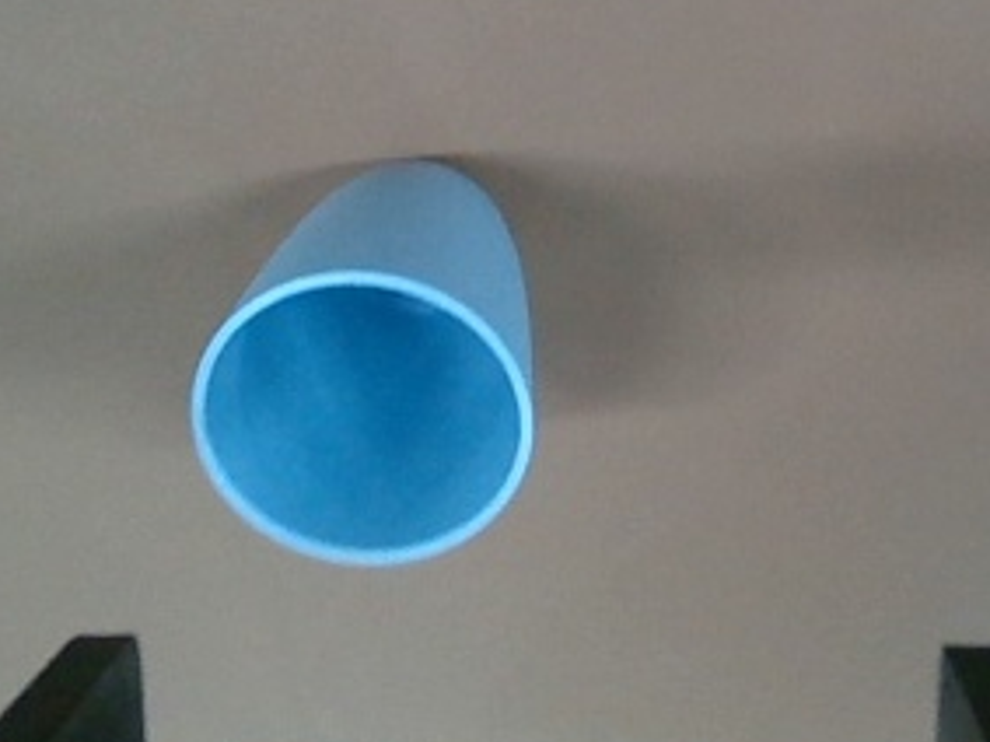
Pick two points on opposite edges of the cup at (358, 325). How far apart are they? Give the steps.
True size ≈ 10.2 cm
Edges: (350, 179), (372, 563)
Size in pixels = √((372 - 350)² + (563 - 179)²) = 385 px
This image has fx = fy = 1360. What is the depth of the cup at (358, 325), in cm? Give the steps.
Distance from the camera = focal length × true size / size in pixels = 1360 × 10.2 / 385 = 36.0 cm
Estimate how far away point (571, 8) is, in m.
0.383
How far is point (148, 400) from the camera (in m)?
0.426
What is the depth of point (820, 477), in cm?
44.5
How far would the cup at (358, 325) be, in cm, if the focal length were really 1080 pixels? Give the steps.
Distance from the camera = focal length × true size / size in pixels = 1080 × 10.2 / 385 = 28.6 cm
